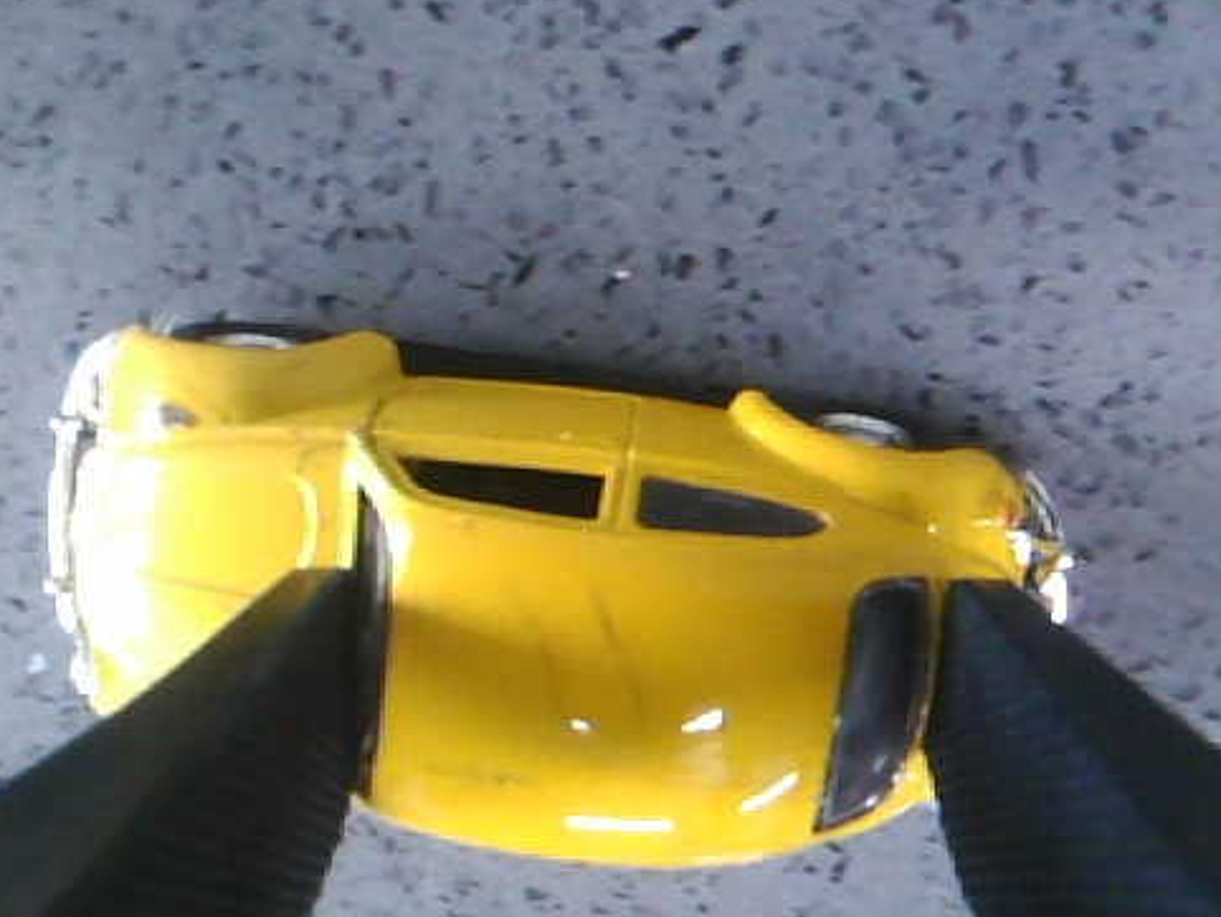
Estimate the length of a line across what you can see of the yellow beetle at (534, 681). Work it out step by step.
True size ≈ 4.4 cm
Endpoints: (509, 850), (580, 389)
Size in the image = √((580 − 509)² + (850 − 389)²) = 466 px
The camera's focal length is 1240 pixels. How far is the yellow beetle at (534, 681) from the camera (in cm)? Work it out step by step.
Distance from the camera = focal length × true size ÷ size in the image = 1240 × 4.4 ÷ 466 = 11.7 cm
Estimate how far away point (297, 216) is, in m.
0.139
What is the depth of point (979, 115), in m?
0.136
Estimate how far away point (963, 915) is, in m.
0.160
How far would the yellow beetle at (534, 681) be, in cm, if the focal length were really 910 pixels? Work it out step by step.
Distance from the camera = focal length × true size ÷ size in the image = 910 × 4.4 ÷ 466 = 8.6 cm
